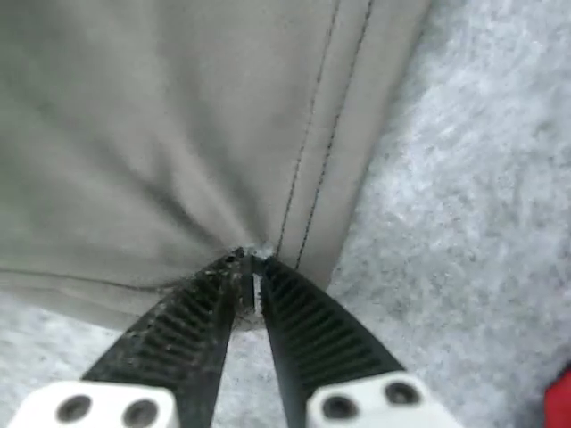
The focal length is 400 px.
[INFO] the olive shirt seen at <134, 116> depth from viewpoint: 11.1 cm
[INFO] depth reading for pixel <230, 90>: 11.0 cm
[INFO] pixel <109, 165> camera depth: 11.5 cm
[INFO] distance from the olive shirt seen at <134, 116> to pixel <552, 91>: 11.4 cm
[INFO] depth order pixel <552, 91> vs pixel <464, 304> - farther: pixel <464, 304>
